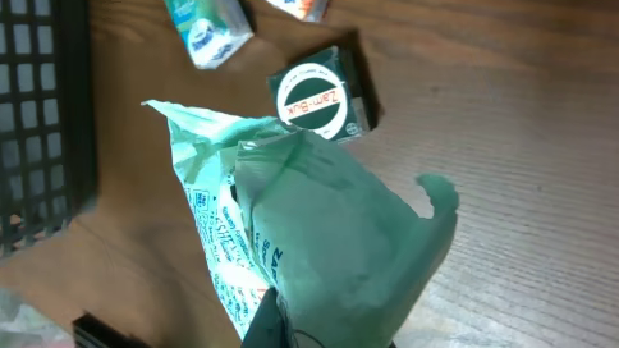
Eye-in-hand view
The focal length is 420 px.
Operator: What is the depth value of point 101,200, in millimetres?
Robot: I'd say 506 mm.
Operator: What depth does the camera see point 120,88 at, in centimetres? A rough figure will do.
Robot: Roughly 44 cm.
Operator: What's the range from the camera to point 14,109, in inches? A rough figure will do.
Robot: Looks like 15 in.
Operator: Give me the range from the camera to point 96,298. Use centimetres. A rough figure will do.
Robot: Roughly 57 cm from the viewpoint.
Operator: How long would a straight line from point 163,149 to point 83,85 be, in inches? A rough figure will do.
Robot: Best guess: 5 in.
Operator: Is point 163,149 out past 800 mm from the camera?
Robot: No
